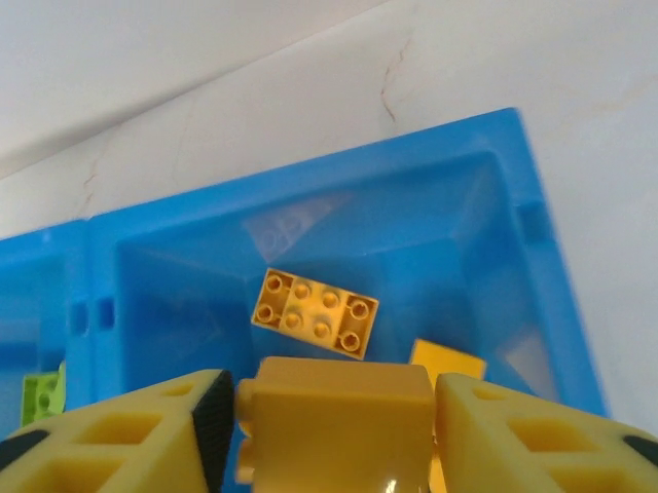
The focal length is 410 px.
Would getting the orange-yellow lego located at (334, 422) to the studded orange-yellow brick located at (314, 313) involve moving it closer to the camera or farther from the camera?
farther

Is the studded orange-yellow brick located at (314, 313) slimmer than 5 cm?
yes

